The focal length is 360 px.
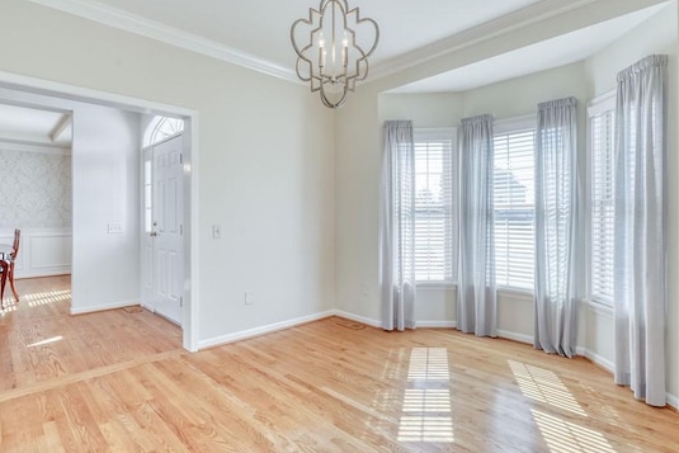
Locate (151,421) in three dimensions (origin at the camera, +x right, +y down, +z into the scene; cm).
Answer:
(-119, 123, 228)

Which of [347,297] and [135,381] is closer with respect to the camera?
[135,381]

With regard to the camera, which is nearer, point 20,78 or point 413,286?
point 20,78

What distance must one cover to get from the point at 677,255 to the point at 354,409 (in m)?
2.35

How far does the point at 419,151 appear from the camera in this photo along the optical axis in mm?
4237

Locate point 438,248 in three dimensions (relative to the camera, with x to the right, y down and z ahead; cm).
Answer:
(114, 24, 426)

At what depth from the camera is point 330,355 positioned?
341 centimetres

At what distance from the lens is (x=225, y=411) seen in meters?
2.42

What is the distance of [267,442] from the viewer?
211 cm

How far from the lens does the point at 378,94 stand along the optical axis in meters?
4.17

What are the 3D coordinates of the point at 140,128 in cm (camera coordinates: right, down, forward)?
(-296, -145, 523)

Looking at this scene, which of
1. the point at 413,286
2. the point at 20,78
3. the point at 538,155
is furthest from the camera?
the point at 413,286

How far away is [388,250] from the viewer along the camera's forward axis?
4.16 m

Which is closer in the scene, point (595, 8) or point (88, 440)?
point (88, 440)

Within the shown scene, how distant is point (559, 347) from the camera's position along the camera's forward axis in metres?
3.49

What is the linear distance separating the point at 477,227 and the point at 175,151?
3583 millimetres

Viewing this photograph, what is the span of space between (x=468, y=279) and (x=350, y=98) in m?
2.57

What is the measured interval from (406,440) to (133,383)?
6.81ft

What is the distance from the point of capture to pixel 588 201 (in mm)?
3368

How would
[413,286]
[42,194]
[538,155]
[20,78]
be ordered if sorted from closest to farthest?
[20,78] → [538,155] → [413,286] → [42,194]

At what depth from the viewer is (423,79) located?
3.77 metres

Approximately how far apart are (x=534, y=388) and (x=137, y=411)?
283cm

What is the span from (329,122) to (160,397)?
3.47m
